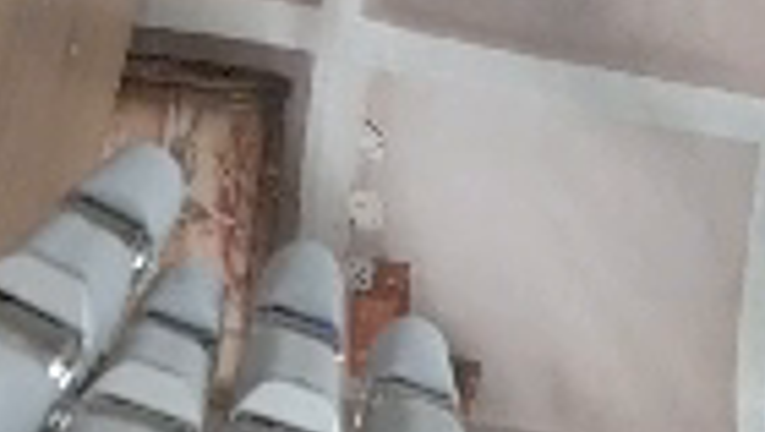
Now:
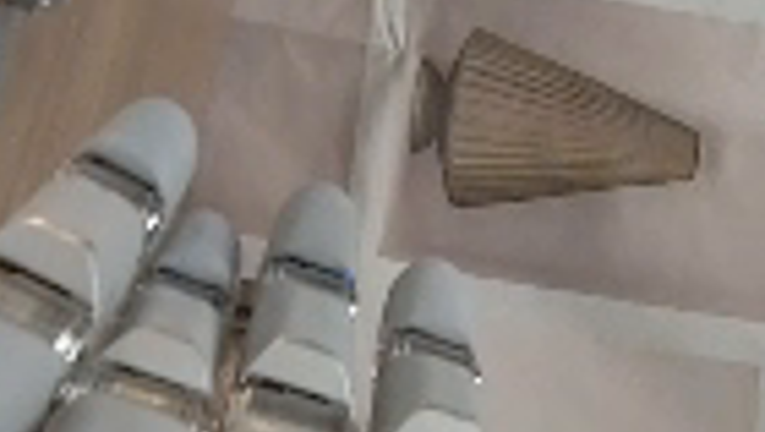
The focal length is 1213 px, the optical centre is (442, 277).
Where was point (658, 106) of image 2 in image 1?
out of view
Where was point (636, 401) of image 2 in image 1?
[630, 177]
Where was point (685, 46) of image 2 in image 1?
out of view
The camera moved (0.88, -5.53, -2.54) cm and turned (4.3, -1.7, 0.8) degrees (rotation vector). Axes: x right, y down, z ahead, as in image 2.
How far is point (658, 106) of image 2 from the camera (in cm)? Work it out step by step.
In image 1: out of view, so can't triangulate
Depth ~ 57.7 cm
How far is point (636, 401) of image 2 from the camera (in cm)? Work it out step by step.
In image 1: (630, 177)
Lens distortion: small, but non-square pixels can throw off triangulation
Depth ~ 56.3 cm
